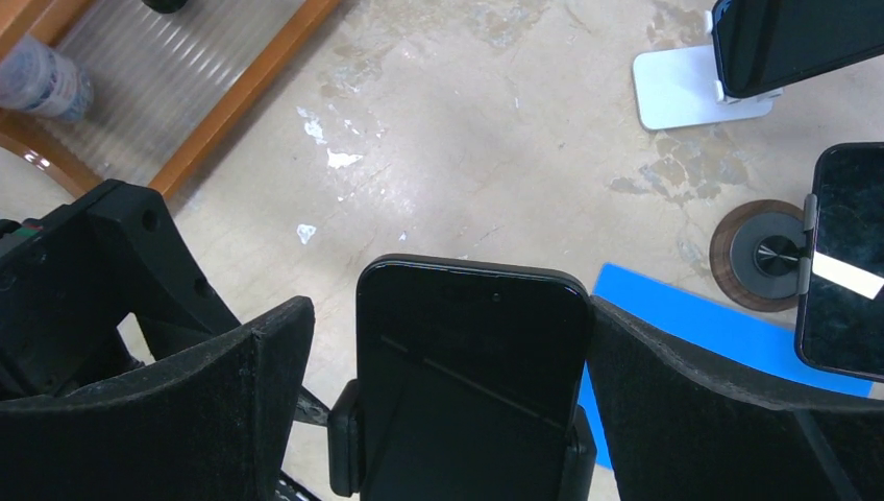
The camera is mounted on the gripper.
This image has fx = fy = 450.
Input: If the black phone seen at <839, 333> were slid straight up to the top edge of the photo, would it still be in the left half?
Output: no
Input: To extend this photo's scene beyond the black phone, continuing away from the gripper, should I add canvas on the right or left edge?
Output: right
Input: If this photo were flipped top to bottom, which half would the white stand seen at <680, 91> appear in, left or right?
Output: right
